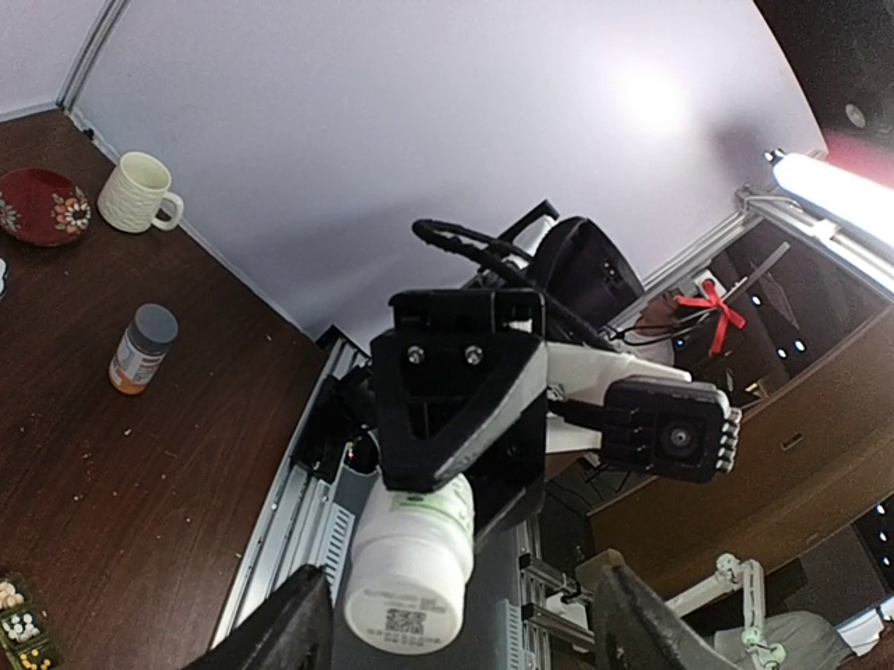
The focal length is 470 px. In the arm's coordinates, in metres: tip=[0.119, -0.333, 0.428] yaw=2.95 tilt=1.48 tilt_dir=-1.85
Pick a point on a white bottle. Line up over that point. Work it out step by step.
White bottle: at (414, 545)
Going straight down, the gripper lands at: (465, 592)
Error right in the picture ≈ -0.015 m
Error up in the picture ≈ 0.006 m
Picture right, in the arm's axes = (cos(yaw), sin(yaw)) = (cos(2.95), sin(2.95)) = (-0.982, 0.190)
Picture up, in the arm's axes = (-sin(yaw), cos(yaw)) = (-0.190, -0.982)
Move = error right * picture right + error up * picture up = -0.015 * (-0.982, 0.190) + 0.006 * (-0.190, -0.982) = (0.014, -0.009) m
Goal = tip + move = (0.119, -0.333) + (0.014, -0.009) = (0.133, -0.342) m
Length of the move = sqrt(0.014^2 + (-0.009)^2) = 0.017 m
Lined up to begin with (within 0.02 m)? 0.017 < 0.02, so yes
